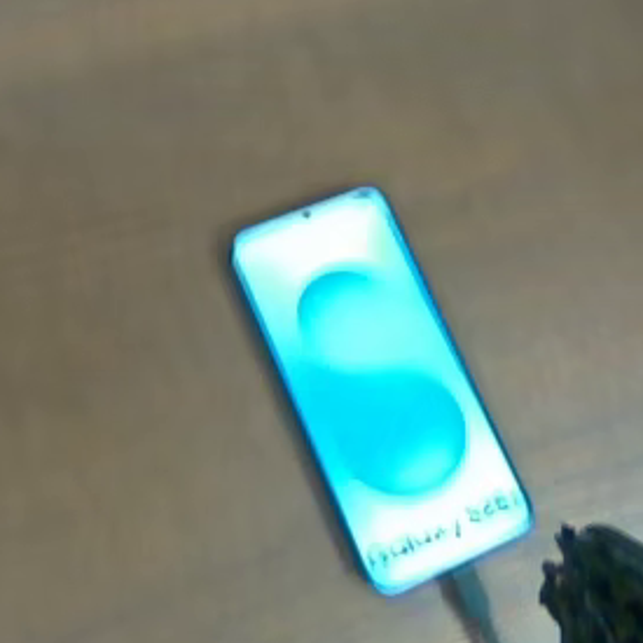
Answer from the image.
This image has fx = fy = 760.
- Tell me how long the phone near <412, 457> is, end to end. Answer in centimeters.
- It comes to about 16.2 cm.
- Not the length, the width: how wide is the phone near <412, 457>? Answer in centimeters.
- Probably around 7.2 cm.
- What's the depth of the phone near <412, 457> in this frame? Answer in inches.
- 12.1 in, roughly.
